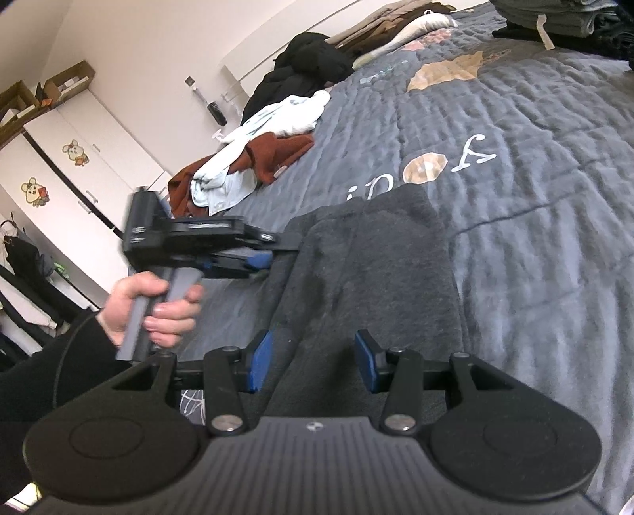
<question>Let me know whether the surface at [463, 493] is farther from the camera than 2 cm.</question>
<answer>Yes</answer>
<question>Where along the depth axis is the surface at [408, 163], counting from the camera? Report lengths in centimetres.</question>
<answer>Approximately 32.5 cm</answer>
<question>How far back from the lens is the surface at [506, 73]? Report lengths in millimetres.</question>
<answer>Approximately 325 mm</answer>
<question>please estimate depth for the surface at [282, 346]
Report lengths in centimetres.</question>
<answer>Approximately 22.2 cm</answer>
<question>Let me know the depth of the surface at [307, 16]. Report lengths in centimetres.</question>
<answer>Approximately 108.1 cm</answer>
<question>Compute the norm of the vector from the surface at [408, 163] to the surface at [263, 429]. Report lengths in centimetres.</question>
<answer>Approximately 33.6 cm</answer>
